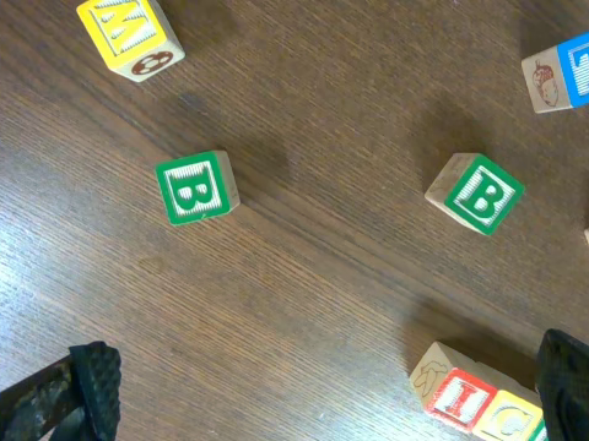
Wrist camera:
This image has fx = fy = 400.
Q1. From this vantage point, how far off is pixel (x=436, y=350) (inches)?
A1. Roughly 9 in

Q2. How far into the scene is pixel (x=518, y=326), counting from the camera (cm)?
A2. Roughly 23 cm

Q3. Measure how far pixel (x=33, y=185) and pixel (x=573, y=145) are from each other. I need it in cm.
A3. Roughly 30 cm

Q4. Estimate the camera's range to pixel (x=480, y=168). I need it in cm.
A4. Roughly 19 cm

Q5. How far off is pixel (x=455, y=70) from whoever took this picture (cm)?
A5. Roughly 21 cm

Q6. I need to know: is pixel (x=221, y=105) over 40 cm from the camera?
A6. No

